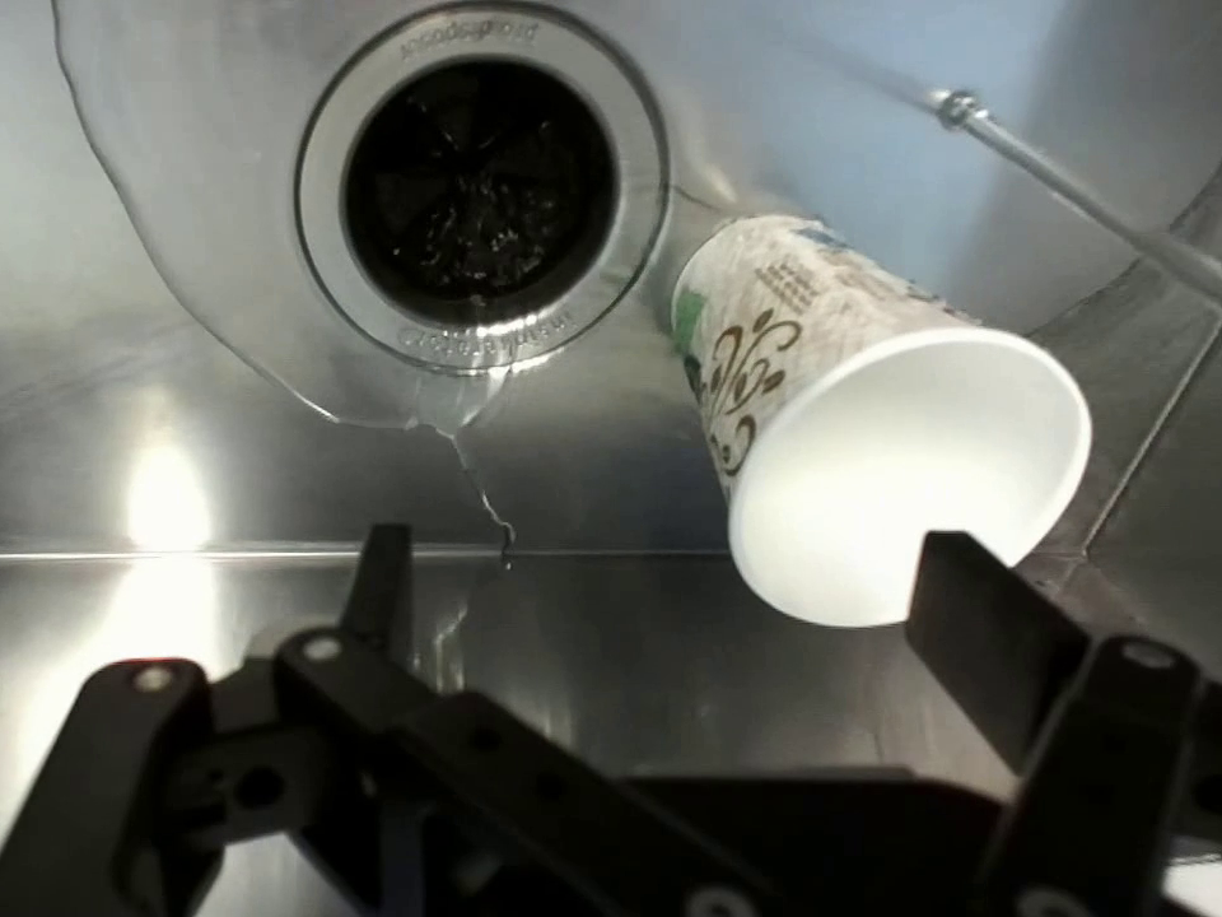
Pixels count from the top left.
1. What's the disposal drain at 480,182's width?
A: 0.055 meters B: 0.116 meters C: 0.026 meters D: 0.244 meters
B
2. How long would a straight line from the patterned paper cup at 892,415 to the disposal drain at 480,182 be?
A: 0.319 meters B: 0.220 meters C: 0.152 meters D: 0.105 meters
C
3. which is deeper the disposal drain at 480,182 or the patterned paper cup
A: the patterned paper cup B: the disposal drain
B
